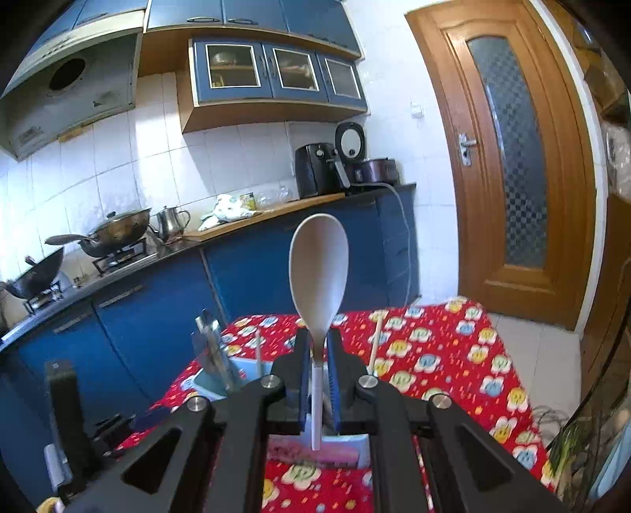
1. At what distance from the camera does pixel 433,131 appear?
1.09 m
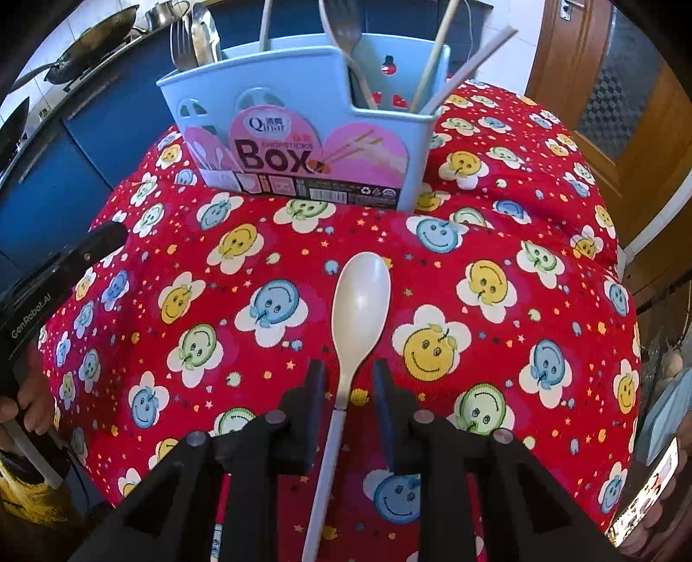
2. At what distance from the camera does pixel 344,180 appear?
0.16 m
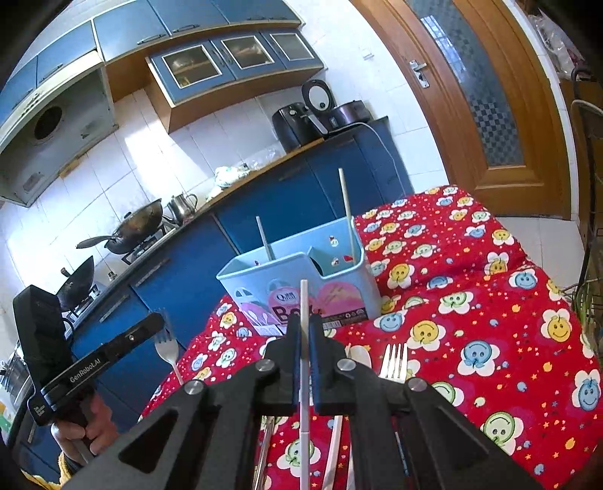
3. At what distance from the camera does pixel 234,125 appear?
1.22 m
